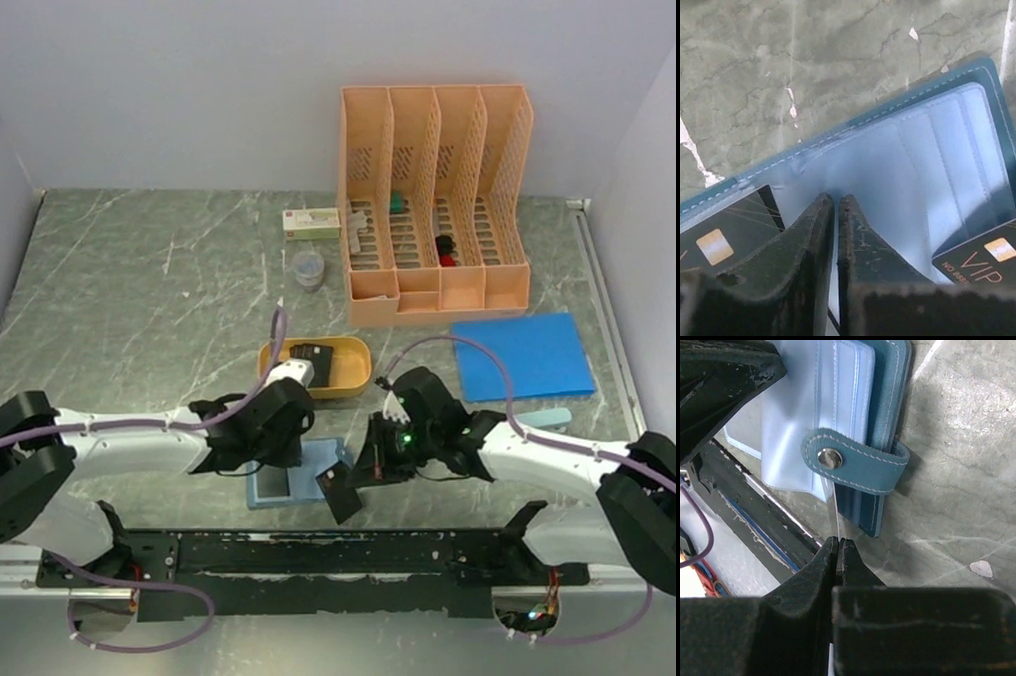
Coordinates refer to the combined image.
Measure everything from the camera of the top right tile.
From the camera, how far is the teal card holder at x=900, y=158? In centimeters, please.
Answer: 15.4
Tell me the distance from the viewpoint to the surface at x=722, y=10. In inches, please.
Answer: 5.1
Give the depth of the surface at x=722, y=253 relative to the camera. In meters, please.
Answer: 0.149
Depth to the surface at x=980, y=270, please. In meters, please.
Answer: 0.162
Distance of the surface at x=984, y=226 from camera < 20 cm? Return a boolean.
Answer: True
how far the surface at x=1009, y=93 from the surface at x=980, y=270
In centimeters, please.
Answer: 6.8
